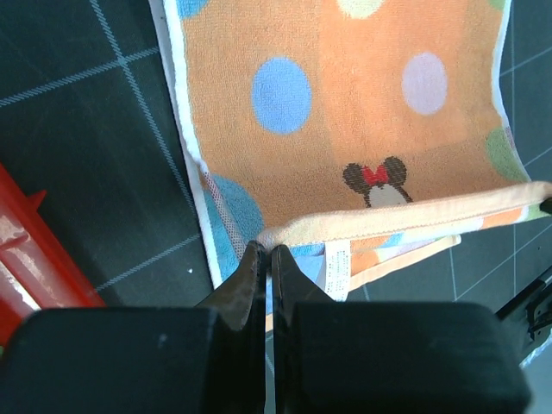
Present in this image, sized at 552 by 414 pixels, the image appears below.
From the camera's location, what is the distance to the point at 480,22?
0.833 feet

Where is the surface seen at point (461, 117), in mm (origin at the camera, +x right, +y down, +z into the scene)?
(147, -72, 266)

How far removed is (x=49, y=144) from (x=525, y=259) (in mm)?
506

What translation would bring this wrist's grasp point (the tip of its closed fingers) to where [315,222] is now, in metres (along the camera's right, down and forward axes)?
(0.020, -0.012, 0.002)

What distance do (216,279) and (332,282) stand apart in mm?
97

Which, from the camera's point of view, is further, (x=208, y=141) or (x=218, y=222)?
(x=218, y=222)

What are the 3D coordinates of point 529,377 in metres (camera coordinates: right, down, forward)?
(0.385, 0.257, 0.512)

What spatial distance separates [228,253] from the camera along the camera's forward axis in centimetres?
22.6

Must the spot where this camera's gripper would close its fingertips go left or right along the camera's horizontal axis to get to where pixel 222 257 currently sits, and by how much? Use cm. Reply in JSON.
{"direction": "left", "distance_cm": 3.3}

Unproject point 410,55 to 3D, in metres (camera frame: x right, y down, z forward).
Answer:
(0.098, -0.112, 0.246)

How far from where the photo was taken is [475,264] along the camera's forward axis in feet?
1.224

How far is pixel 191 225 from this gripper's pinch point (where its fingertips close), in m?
0.084

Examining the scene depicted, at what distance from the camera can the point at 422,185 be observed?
0.799 feet

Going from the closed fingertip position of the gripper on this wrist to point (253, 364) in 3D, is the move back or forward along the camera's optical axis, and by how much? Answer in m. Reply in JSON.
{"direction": "back", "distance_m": 0.096}

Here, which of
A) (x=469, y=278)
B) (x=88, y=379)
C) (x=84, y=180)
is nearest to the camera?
(x=88, y=379)

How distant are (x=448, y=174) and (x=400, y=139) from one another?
0.148 ft

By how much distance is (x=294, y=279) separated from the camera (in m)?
0.099

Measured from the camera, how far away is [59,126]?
0.559ft

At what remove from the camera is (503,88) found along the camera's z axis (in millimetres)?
314

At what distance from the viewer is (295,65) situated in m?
0.211

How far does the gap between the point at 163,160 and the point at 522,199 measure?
231 millimetres

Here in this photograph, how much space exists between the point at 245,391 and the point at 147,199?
159 millimetres

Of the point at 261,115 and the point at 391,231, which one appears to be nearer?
the point at 391,231

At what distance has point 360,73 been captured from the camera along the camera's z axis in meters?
0.234

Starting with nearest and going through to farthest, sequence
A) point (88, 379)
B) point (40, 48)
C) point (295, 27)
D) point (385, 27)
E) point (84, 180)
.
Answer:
point (88, 379)
point (40, 48)
point (84, 180)
point (295, 27)
point (385, 27)

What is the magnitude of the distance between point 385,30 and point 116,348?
0.262 m
